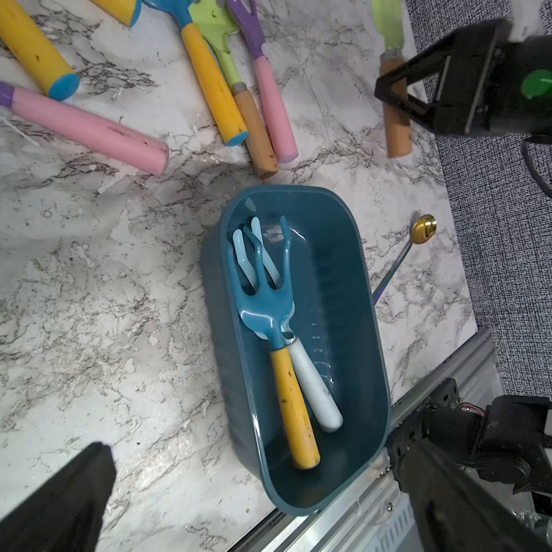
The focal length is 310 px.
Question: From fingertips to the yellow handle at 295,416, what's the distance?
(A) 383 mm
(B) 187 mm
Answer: (B)

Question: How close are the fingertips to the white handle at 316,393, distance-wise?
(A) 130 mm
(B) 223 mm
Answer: (B)

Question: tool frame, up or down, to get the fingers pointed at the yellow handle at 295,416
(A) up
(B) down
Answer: (B)

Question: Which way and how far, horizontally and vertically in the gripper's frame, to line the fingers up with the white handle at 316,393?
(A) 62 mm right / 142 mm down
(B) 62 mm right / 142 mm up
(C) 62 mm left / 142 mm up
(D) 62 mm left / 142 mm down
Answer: (A)

